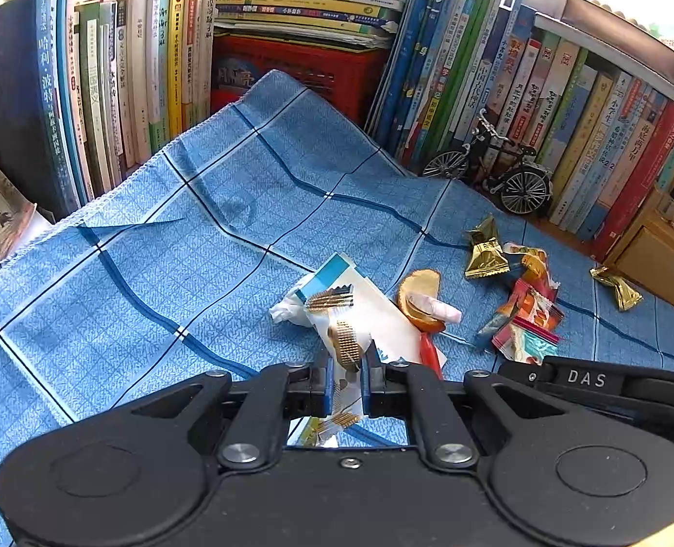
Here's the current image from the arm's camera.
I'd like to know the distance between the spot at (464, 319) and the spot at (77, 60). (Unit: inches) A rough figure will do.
Estimated: 17 in.
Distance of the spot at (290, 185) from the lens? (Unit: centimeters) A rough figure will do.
38 cm, roughly.
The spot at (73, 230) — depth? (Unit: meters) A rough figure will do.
It's about 0.22 m away.
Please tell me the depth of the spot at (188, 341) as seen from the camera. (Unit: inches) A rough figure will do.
About 10 in.
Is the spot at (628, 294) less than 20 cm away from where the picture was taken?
no
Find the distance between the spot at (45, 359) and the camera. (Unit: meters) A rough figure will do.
Estimated at 0.20 m.
